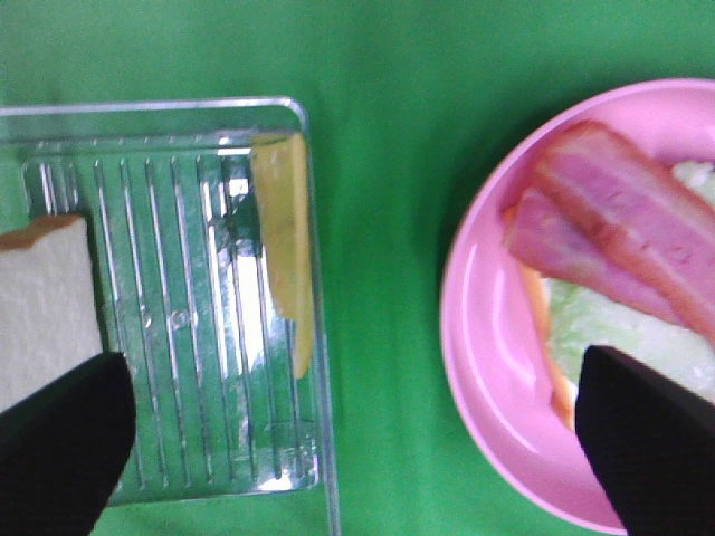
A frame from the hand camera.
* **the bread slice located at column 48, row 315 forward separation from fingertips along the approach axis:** 9.2 centimeters
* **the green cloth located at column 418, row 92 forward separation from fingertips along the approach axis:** 15.5 centimeters
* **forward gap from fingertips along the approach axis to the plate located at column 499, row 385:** 12.4 centimeters
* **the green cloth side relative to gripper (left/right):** Right
